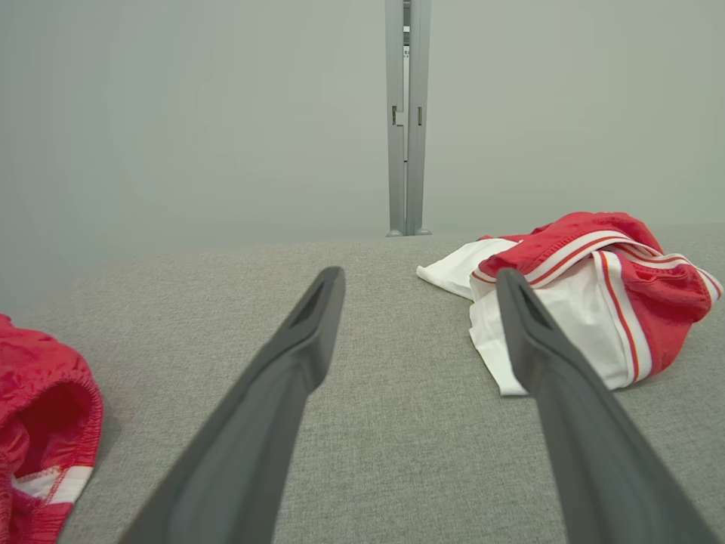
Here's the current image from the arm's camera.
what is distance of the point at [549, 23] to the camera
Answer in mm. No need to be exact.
644
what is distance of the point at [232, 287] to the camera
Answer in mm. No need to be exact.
400
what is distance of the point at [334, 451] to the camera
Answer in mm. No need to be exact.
230
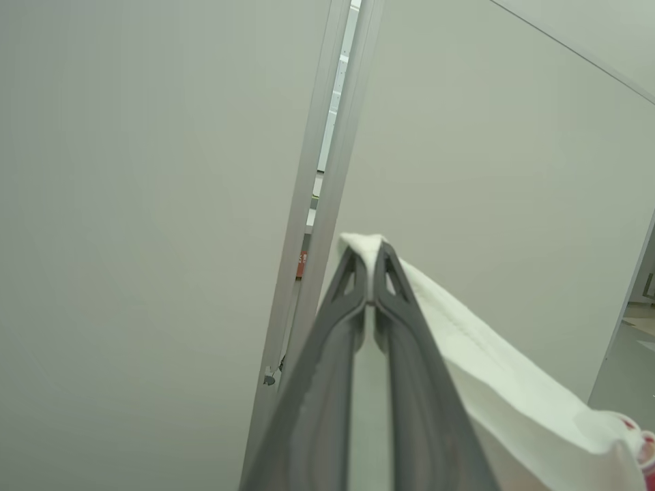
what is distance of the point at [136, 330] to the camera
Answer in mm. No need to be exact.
530
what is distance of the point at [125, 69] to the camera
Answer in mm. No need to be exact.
449
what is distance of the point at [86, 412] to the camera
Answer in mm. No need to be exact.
537
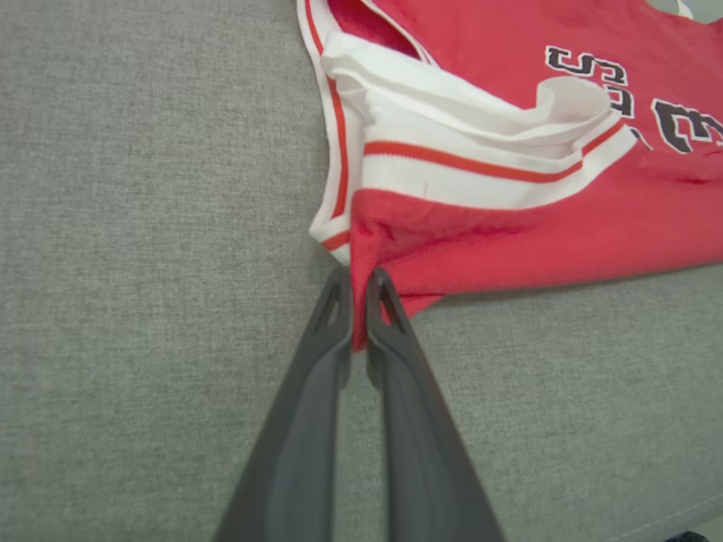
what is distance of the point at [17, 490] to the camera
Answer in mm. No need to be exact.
92
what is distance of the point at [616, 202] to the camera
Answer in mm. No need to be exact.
176
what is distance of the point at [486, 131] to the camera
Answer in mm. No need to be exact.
150
